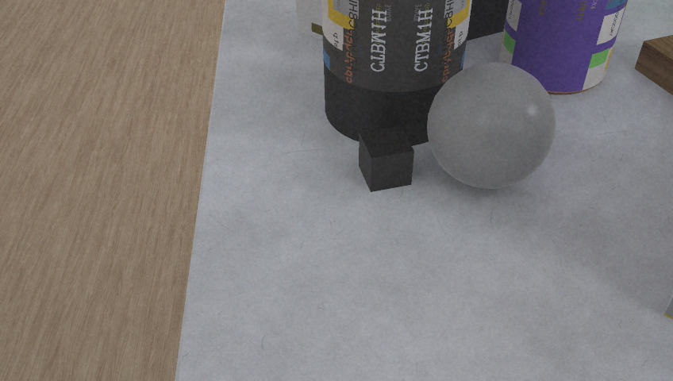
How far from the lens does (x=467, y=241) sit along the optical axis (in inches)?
12.71

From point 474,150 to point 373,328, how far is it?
4.07 inches

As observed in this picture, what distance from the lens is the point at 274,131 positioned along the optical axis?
1.310 ft

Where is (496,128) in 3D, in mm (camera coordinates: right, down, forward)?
(79, -31, 307)

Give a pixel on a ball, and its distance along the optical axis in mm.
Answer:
[491,125], 308 mm

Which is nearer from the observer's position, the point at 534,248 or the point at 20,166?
the point at 534,248

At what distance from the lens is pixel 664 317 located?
0.934 feet

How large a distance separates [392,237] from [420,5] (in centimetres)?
12.2

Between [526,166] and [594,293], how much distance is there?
0.070 m

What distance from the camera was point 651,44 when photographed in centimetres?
43.4

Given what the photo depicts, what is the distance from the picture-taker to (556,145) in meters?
0.384

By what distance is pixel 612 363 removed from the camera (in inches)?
10.52

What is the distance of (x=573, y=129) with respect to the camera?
0.396 m

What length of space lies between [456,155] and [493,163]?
0.019 m

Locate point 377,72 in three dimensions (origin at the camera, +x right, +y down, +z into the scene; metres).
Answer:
(0.023, -0.067, 0.352)

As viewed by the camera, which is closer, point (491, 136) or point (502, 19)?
point (491, 136)

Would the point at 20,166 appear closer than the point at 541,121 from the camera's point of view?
No

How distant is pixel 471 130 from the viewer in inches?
12.28
